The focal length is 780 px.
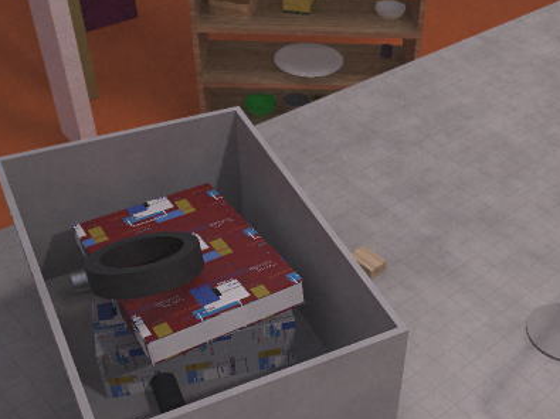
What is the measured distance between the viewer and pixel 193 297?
73.0 cm

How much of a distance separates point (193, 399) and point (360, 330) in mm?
195

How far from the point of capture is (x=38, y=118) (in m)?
2.406

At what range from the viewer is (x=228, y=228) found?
0.824m

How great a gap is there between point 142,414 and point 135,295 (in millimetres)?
156

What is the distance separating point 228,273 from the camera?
0.756m

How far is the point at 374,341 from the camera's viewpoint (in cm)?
63.0

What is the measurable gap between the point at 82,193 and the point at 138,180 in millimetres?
60

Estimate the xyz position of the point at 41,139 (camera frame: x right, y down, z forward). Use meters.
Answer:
(-0.654, -0.188, 2.322)

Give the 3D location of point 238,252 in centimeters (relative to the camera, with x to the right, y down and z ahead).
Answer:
(-4.0, 4.4, 78.5)

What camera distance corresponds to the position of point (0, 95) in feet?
8.207

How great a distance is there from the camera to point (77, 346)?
33.72 inches

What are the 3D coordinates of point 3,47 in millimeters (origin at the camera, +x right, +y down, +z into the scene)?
(-875, -511, 2731)

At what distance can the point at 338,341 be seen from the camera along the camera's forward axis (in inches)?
31.26

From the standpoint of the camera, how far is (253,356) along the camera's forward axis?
0.805 meters
